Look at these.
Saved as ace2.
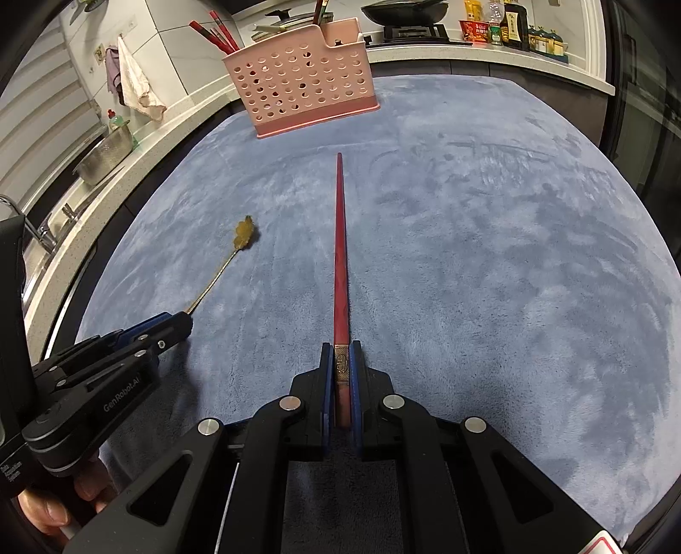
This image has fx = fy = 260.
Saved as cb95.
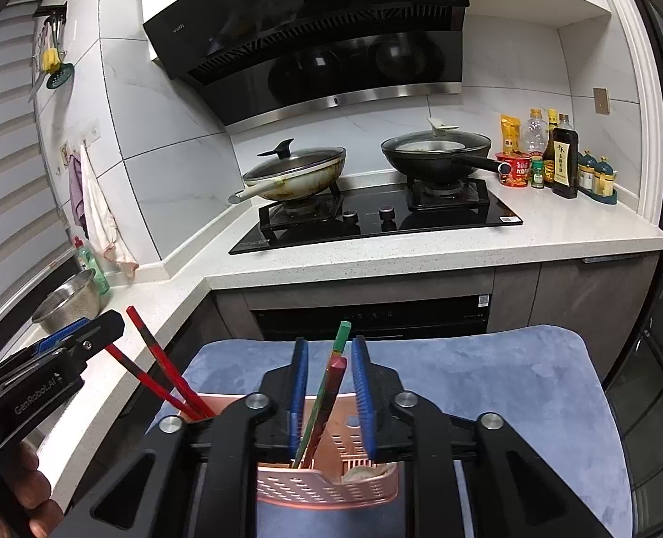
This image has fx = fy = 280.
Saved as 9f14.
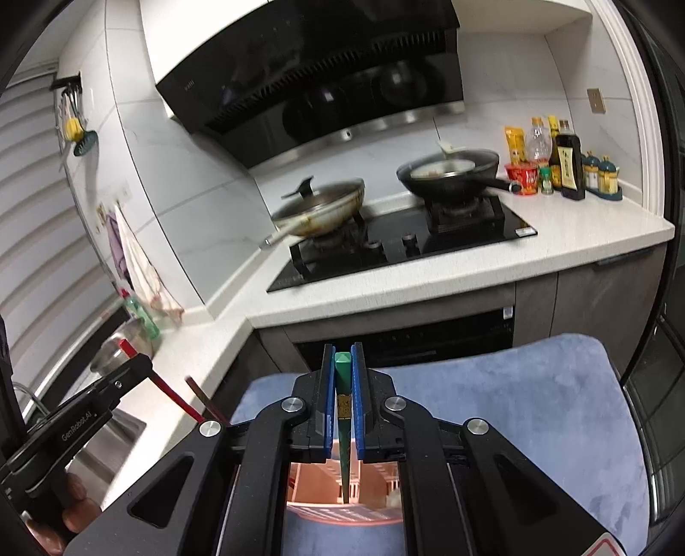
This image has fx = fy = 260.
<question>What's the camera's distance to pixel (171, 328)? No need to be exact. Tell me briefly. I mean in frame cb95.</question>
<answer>Depth: 0.52 m.</answer>
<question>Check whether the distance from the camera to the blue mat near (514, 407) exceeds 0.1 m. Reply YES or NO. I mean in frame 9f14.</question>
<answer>YES.</answer>
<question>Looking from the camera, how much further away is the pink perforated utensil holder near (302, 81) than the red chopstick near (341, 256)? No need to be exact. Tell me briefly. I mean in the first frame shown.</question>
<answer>Looks like 0.10 m.</answer>
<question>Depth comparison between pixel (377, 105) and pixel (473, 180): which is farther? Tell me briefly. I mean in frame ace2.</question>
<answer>The more distant is pixel (377, 105).</answer>
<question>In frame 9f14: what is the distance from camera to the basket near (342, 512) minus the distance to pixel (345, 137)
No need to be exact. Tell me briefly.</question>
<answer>That's about -0.68 m.</answer>
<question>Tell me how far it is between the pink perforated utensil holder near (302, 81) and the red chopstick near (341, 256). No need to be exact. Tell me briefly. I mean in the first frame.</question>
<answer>Best guess: 0.27 m.</answer>
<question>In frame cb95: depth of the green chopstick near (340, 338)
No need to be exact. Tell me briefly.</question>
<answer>It's 0.18 m away.</answer>
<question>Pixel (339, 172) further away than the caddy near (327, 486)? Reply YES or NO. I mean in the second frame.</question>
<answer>YES.</answer>
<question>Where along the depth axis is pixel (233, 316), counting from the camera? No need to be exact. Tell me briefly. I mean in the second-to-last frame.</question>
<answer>Close to 0.73 m.</answer>
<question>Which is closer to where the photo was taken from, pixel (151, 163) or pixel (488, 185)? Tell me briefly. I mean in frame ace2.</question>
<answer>Pixel (488, 185) is nearer the lens.</answer>
